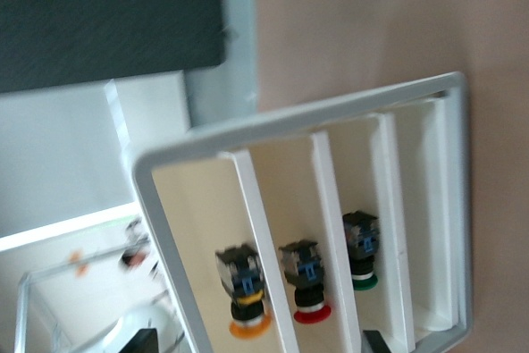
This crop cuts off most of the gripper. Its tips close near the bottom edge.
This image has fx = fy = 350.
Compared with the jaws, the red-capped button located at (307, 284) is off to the right.
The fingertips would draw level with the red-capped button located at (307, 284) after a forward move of 17.6 cm.
